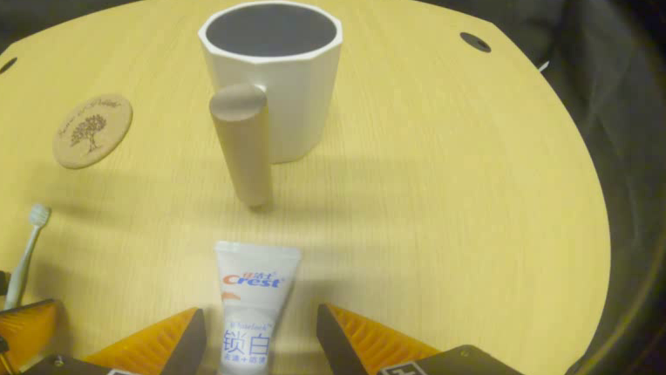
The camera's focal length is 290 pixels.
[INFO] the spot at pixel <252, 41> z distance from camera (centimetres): 15.9
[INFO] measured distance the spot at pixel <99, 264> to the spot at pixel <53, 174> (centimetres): 10.9
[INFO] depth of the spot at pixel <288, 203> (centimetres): 17.8
